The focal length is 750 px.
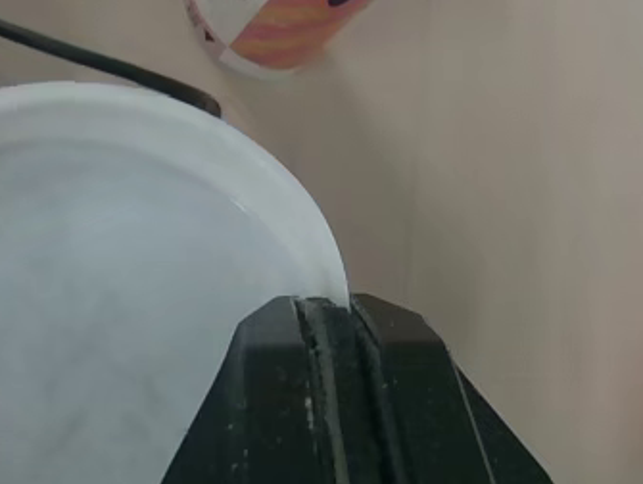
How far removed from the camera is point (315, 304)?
91 millimetres

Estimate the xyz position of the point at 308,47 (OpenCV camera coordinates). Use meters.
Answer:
(-0.006, -0.079, 0.310)

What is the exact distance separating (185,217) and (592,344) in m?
0.314

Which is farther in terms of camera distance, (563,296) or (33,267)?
(563,296)

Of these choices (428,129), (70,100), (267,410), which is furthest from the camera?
(428,129)

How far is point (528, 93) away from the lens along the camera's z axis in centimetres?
42.8

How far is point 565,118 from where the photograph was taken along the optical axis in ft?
1.441

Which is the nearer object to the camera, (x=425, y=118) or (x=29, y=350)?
(x=29, y=350)

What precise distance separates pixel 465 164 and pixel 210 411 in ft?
1.041

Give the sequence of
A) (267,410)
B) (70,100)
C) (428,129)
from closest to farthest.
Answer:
(267,410)
(70,100)
(428,129)

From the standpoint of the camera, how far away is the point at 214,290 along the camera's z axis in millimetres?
106

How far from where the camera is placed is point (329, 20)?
294 mm

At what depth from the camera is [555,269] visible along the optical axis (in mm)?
385

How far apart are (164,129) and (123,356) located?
3.1 cm

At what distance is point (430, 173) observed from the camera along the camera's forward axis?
0.359 metres

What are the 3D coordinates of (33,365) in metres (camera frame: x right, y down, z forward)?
(-0.038, 0.016, 0.096)

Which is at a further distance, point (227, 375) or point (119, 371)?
point (119, 371)

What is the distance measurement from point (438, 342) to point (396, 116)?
0.960ft

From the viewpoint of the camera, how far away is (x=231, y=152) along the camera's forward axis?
4.16 inches

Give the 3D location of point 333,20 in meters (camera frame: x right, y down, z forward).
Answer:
(0.004, -0.086, 0.296)

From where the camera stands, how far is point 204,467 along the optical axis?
65 mm

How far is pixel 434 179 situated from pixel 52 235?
0.277m

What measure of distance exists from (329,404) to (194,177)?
0.048 meters
